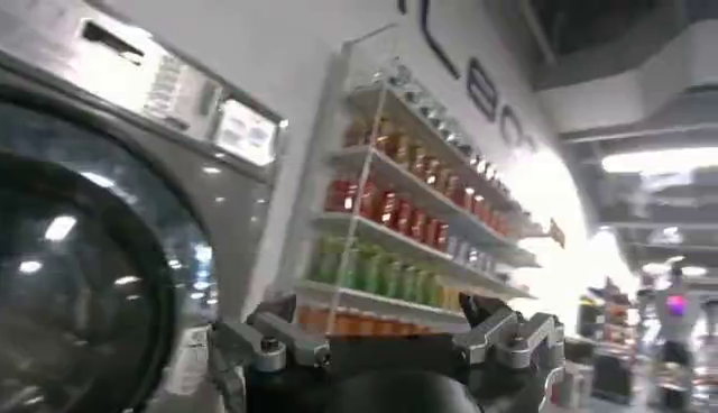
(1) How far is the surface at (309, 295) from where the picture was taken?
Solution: 1.71 metres
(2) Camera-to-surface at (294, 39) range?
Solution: 1.76 metres
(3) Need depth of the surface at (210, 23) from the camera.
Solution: 1.45 metres
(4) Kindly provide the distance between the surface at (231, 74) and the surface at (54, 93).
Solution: 1.16 metres
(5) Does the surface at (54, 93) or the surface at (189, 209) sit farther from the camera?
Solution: the surface at (189, 209)
